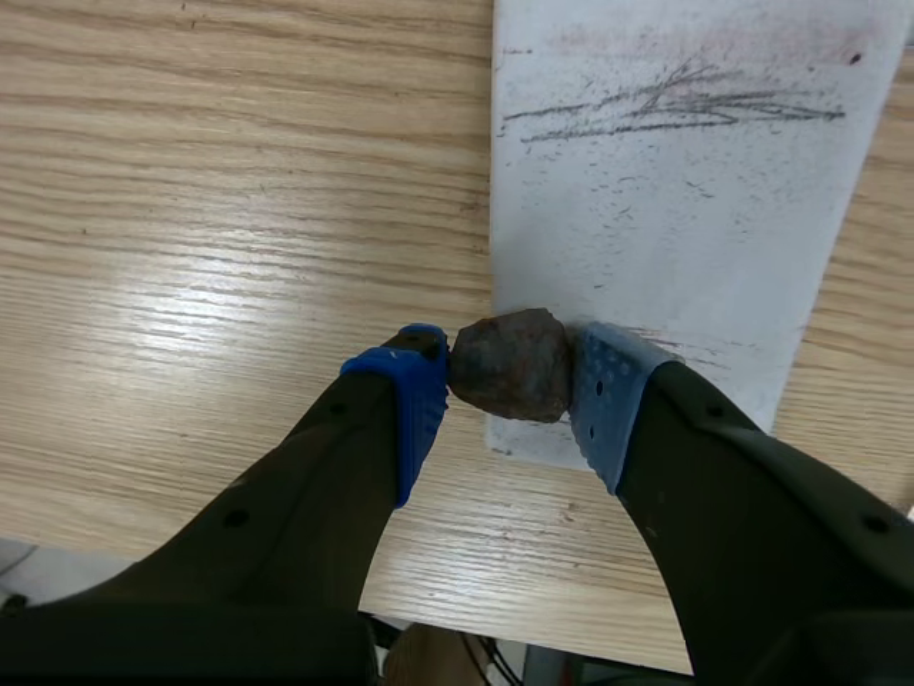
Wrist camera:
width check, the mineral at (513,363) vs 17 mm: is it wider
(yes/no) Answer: yes
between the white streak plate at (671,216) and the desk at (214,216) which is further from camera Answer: desk
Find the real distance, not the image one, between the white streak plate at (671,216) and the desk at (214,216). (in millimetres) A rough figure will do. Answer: 102
